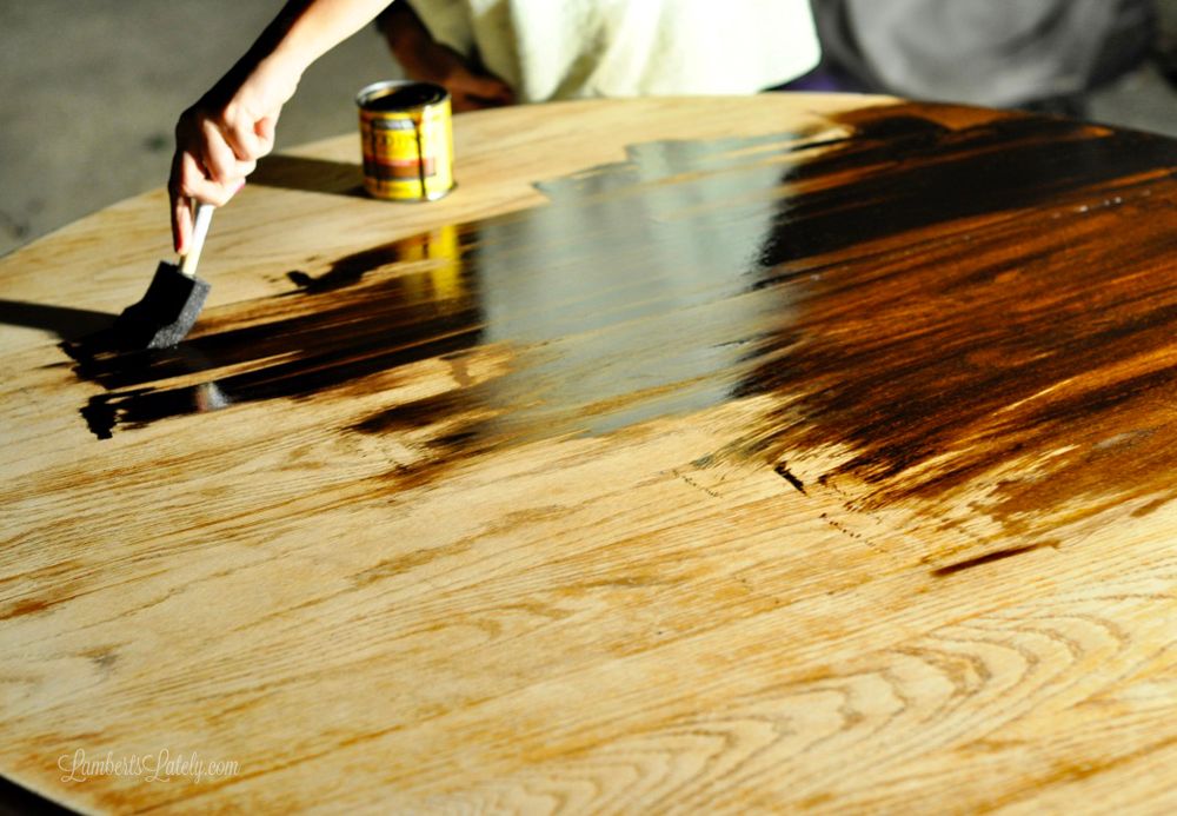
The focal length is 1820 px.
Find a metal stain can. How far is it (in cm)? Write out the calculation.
Location: (406, 140)
Edge pixels: (398, 80), (414, 200)
Span in the image = √((414 − 398)² + (200 − 80)²) = 121 px
Physical span ≈ 9.0 cm
Depth = focal length × physical span / span in the image = 1820 × 9.0 / 121 = 135.4 cm
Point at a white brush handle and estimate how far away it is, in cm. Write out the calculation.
Location: (197, 239)
Edge pixels: (186, 274), (207, 204)
Span in the image = √((207 − 186)² + (274 − 204)²) = 73 px
Physical span ≈ 5.0 cm
Depth = focal length × physical span / span in the image = 1820 × 5.0 / 73 = 124.7 cm
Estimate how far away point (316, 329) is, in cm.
120.1
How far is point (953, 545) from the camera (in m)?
0.998
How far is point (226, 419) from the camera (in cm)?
110.8
